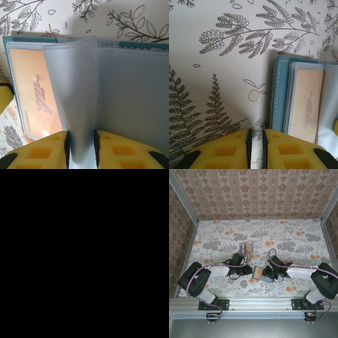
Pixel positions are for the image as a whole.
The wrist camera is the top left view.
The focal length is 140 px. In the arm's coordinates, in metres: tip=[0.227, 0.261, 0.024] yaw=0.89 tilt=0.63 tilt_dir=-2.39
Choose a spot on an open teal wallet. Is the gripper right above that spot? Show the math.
Open teal wallet: pixel (150, 45)
Spot straight below the gripper: (82, 136)
Offset right in the picture ≈ 0.031 m
Offset up in the picture ≈ 0.060 m
Picture right, in the arm's axes = (cos(yaw), sin(yaw)) = (cos(0.89), sin(0.89)) = (0.629, 0.777)
Picture up, in the arm's axes = (-sin(yaw), cos(yaw)) = (-0.777, 0.629)
Move = offset right · picture right + offset up · picture up = 0.031 · (0.629, 0.777) + 0.060 · (-0.777, 0.629) = (-0.027, 0.062) m
New position = tip + move = (0.227, 0.261) + (-0.027, 0.062) = (0.200, 0.323) m
Length of the move = √((-0.027)² + 0.062²) = 0.068 m
Lined up (within 0.02 m)? 0.068 ≥ 0.02, so no
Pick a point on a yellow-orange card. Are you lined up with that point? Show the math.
Yellow-orange card: pixel (35, 102)
Spot straight below the gripper: (82, 136)
Offset right in the picture ≈ -0.049 m
Offset up in the picture ≈ 0.011 m
Picture right, in the arm's axes = (cos(yaw), sin(yaw)) = (cos(0.89), sin(0.89)) = (0.629, 0.777)
Picture up, in the arm's axes = (-sin(yaw), cos(yaw)) = (-0.777, 0.629)
Move = offset right · picture right + offset up · picture up = -0.049 · (0.629, 0.777) + 0.011 · (-0.777, 0.629) = (-0.039, -0.031) m
New position = tip + move = (0.227, 0.261) + (-0.039, -0.031) = (0.188, 0.230) m
Length of the move = √((-0.039)² + (-0.031)²) = 0.050 m
Lined up (within 0.02 m)? 0.050 ≥ 0.02, so no
